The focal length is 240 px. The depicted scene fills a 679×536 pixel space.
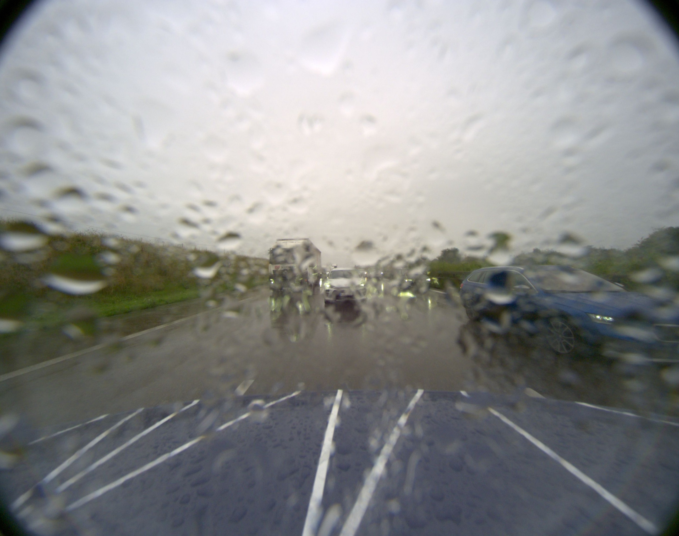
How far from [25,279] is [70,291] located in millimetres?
1436

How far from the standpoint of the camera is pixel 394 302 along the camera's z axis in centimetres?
1116

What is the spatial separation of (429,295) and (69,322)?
14.9m

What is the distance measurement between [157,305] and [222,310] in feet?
12.9

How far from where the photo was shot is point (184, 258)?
23891 millimetres

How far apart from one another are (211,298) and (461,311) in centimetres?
1563

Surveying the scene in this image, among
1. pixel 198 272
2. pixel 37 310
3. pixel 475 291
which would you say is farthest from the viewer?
pixel 198 272

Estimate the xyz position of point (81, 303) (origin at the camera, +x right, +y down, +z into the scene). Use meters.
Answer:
(-11.80, 1.52, 10.86)

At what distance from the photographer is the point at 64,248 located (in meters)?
14.2

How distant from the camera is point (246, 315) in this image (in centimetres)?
882

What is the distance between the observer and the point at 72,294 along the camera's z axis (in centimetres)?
1096

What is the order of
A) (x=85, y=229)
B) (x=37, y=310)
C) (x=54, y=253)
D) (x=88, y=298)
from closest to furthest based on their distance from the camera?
1. (x=37, y=310)
2. (x=88, y=298)
3. (x=54, y=253)
4. (x=85, y=229)

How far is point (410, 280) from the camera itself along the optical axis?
50.3 ft

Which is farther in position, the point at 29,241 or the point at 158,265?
the point at 158,265

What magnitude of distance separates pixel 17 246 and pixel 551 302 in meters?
19.6

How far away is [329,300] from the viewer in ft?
31.8

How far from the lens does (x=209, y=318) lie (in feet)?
28.6

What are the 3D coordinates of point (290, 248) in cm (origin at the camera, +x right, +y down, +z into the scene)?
(-351, -153, 1651)

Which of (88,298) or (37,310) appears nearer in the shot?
(37,310)

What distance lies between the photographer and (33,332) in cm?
686

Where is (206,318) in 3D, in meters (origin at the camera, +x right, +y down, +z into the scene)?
(-4.89, 1.73, 8.65)

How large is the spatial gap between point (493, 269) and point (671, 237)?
238ft

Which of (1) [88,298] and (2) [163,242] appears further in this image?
(2) [163,242]
